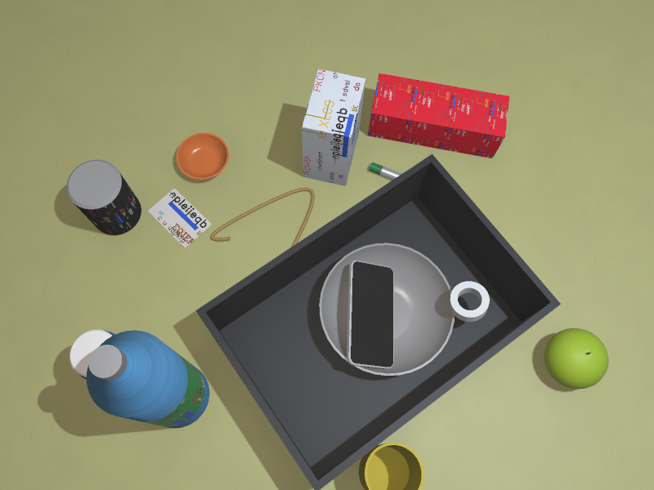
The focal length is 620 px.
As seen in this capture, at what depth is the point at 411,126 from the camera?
0.938 metres

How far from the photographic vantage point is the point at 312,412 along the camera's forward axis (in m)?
0.843

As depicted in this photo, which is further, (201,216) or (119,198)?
(201,216)

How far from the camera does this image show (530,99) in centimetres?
101.7

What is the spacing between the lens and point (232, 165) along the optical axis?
0.967 m

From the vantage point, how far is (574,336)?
2.688ft

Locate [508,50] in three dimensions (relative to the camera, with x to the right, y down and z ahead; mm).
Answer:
(309, -332, 1049)

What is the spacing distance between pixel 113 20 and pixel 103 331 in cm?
58.4

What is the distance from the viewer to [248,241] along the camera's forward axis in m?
0.926

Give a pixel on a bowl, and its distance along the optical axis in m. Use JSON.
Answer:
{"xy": [412, 305], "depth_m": 0.890}

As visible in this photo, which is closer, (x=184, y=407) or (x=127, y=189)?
(x=184, y=407)

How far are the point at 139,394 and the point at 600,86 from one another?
87.3cm

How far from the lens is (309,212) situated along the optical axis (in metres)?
0.938

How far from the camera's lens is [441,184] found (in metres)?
0.855

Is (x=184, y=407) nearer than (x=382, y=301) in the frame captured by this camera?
Yes

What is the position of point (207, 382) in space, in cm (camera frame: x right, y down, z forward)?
(-16.6, 19.0, 85.0)

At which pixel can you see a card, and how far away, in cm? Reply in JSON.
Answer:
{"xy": [180, 217], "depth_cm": 93.6}

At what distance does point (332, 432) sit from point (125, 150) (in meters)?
0.537

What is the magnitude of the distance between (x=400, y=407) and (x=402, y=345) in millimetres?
84
